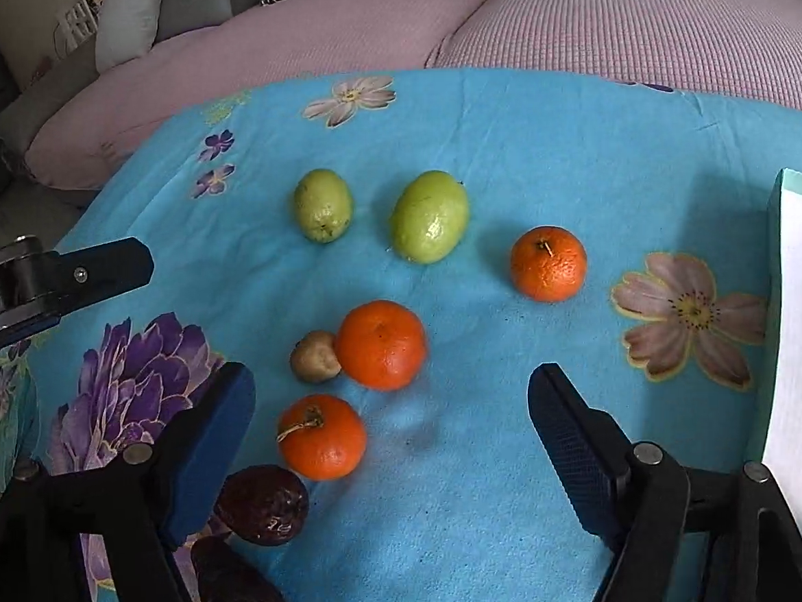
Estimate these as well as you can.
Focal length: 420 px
[request] With fingers that open to 50 millimetres, is the orange at [380, 347] too wide for the gripper to close around it?
Options: Yes | No
[reply] No
[request] what move in the camera's directions, left/right, up/down and forward/back, gets the orange at [380, 347] to where the small round brown fruit at [315, 362] is?
Options: right by 29 millimetres, then down by 10 millimetres, then forward by 15 millimetres | left by 29 millimetres, then down by 10 millimetres, then forward by 15 millimetres
[reply] left by 29 millimetres, then down by 10 millimetres, then forward by 15 millimetres
